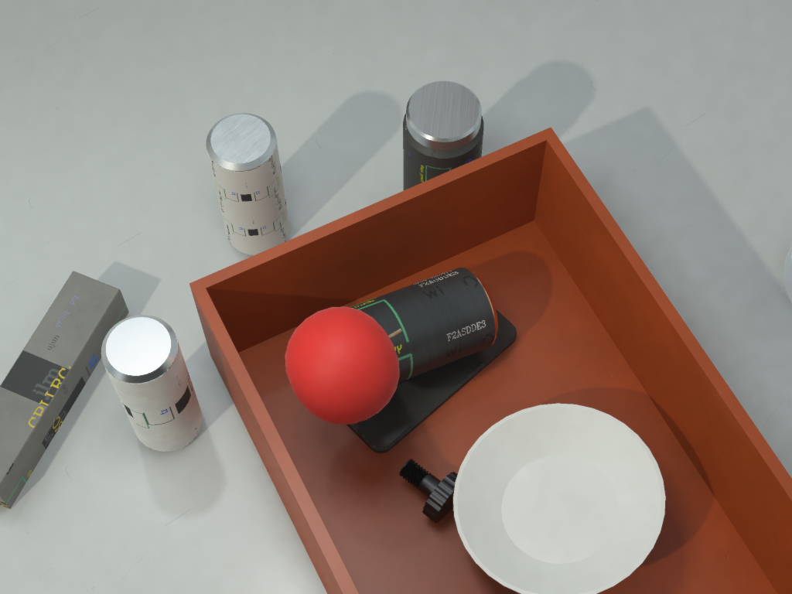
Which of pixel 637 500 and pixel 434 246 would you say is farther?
pixel 434 246

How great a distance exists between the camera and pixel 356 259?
41.11 inches

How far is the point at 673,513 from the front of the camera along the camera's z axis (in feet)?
3.32

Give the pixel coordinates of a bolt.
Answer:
(431,489)

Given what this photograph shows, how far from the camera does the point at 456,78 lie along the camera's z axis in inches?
47.60

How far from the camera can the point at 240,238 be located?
43.29 inches

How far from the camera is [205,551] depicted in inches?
39.56

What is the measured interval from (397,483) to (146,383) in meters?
0.21

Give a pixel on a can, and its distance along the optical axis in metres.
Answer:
(152,382), 0.931 metres

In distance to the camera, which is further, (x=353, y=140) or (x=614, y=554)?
(x=353, y=140)

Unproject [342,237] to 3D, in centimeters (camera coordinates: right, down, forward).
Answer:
(-4.0, -4.4, 100.7)

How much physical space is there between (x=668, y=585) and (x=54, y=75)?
68.9cm

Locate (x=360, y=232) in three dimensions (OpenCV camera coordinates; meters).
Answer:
(-0.026, -0.048, 1.013)

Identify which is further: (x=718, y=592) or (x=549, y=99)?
(x=549, y=99)

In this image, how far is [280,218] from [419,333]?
0.563 feet

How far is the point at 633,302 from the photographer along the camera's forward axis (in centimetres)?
100.5

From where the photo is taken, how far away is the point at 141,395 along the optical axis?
37.20 inches

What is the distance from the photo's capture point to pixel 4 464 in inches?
39.22

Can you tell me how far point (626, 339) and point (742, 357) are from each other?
0.10 meters
